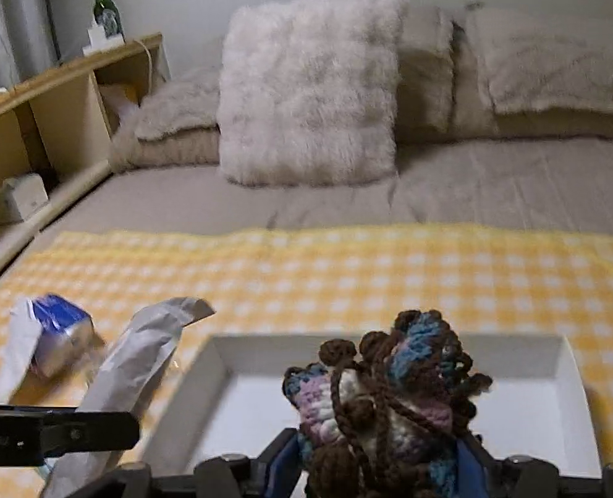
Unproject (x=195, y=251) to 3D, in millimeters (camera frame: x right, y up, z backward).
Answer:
(-161, -1, -656)

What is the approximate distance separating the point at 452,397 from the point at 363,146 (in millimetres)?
640

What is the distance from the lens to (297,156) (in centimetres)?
75.3

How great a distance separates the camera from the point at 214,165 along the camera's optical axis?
0.978 m

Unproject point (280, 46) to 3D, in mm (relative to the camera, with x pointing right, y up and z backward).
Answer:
(-55, 357, -753)

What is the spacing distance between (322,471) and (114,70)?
137.3 cm

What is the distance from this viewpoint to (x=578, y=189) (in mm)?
599

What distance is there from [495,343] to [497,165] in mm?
480

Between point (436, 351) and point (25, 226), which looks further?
point (25, 226)

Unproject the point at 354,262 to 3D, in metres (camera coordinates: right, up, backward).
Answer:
(0.056, -0.016, -0.540)

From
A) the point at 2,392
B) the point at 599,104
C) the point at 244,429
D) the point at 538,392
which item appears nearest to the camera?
the point at 538,392

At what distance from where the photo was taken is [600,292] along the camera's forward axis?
40.5 centimetres

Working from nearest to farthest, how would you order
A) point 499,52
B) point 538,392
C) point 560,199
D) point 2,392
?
1. point 538,392
2. point 2,392
3. point 560,199
4. point 499,52

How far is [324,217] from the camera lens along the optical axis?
0.662m

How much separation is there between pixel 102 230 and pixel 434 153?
0.618 meters

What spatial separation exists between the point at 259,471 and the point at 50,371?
459 millimetres

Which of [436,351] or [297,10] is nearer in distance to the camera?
[436,351]

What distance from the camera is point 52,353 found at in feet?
1.484

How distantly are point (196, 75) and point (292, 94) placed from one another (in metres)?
0.330

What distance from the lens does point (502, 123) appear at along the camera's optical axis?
795 mm

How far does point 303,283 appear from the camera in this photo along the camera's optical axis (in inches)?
20.90

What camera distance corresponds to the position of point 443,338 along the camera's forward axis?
127mm
